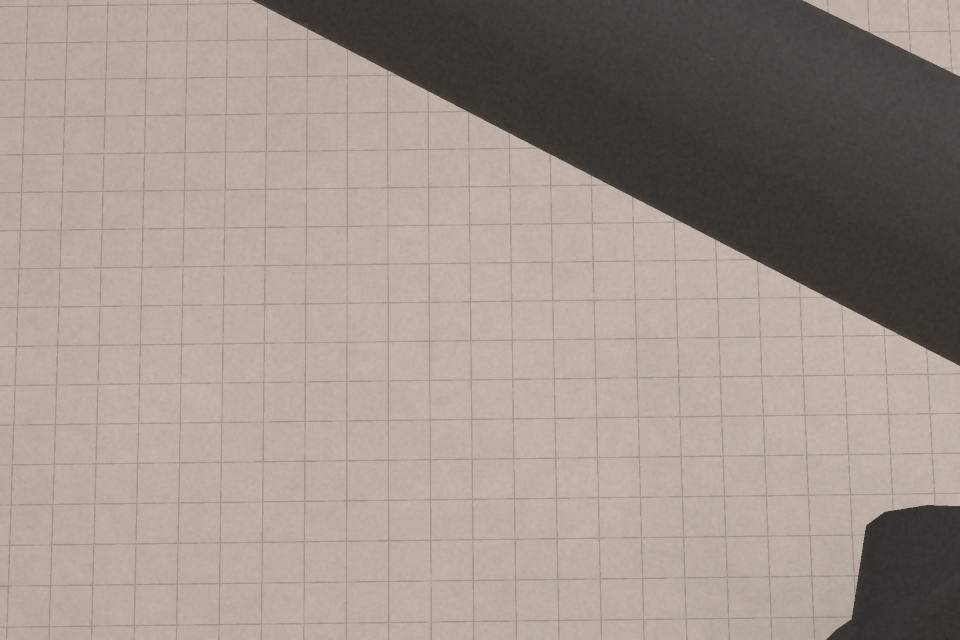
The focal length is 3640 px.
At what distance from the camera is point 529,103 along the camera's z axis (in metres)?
0.742

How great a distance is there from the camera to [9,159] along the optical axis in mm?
1083

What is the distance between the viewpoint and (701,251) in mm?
1072

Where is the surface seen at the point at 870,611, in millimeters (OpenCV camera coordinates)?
(98, 73, 910)

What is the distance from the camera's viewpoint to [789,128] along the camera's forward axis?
2.344ft

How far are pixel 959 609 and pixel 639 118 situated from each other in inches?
7.36

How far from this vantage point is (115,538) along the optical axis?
1.044 meters

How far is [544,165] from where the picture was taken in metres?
1.081

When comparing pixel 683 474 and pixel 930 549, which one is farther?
pixel 683 474

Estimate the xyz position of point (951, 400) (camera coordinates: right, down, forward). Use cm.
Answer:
(13.7, 2.3, 105.6)

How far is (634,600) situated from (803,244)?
33.3 cm

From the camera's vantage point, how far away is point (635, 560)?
1.041 meters

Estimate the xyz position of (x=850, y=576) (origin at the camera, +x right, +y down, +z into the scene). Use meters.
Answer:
(0.106, 0.073, 1.039)

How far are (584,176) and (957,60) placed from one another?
0.118 metres

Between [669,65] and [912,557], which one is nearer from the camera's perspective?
[669,65]

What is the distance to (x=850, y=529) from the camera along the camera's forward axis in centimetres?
104.3

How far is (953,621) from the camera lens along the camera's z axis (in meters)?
0.861

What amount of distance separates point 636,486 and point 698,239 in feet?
0.257

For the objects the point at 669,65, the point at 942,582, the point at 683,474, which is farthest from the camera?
the point at 683,474

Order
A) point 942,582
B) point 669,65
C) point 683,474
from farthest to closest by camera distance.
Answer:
point 683,474 → point 942,582 → point 669,65

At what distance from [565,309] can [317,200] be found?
8.1 cm

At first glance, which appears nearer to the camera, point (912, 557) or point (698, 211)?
point (698, 211)

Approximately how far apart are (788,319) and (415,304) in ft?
0.358
